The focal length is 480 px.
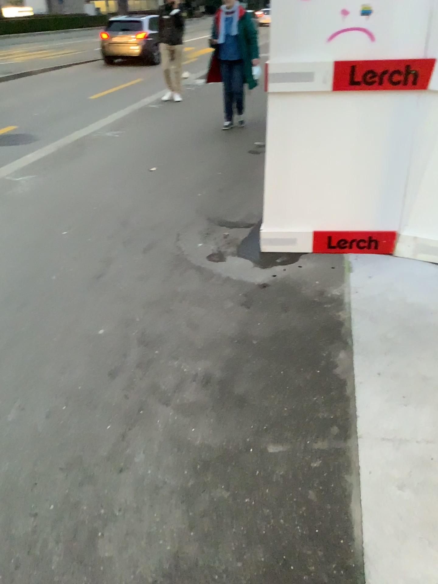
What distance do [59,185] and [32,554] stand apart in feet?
12.5

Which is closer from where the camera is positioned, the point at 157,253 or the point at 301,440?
the point at 301,440

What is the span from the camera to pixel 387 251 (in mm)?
3004

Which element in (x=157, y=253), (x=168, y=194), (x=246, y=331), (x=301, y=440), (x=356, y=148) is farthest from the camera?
(x=168, y=194)

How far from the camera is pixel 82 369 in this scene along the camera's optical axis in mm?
2193

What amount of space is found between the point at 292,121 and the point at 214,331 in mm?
1283

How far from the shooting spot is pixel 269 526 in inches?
57.8

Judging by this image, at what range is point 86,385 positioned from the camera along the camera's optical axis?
6.86 feet

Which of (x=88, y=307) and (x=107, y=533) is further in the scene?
(x=88, y=307)

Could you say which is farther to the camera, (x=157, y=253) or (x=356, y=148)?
(x=157, y=253)

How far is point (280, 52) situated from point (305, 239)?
110cm

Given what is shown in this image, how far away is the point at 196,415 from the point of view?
1.89 meters

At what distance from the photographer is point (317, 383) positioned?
2023 millimetres

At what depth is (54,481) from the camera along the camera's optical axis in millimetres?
1649

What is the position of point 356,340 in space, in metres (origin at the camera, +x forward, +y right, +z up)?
(2.27, 0.65, -0.25)

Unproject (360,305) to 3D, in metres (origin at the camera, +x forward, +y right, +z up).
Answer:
(2.53, 0.74, -0.10)

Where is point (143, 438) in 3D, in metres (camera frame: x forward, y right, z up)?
(1.80, -0.28, -0.57)

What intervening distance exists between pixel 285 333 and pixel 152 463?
0.94 m

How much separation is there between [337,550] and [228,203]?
2982 millimetres

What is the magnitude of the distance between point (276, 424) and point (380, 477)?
1.33 feet

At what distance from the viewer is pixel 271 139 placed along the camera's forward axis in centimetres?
281

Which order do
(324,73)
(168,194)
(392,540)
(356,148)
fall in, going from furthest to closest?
1. (168,194)
2. (356,148)
3. (324,73)
4. (392,540)

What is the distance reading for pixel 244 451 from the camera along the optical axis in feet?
5.65
